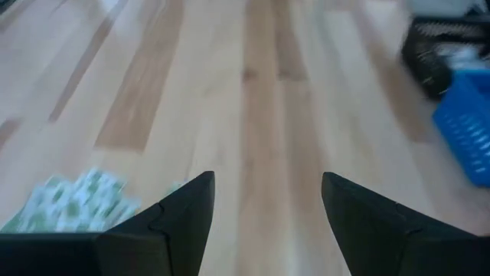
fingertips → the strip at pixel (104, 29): 13.5 in
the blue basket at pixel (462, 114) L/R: right
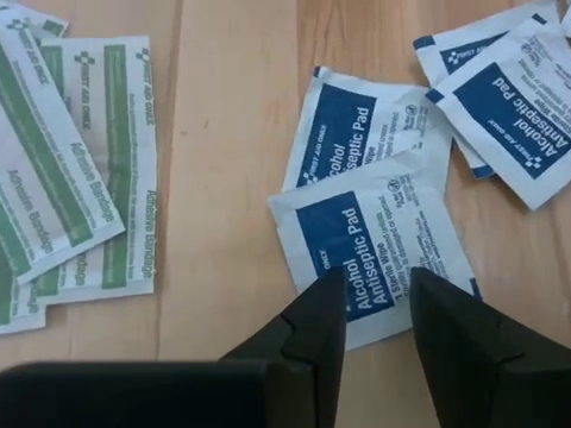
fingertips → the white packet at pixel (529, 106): 3.0 in
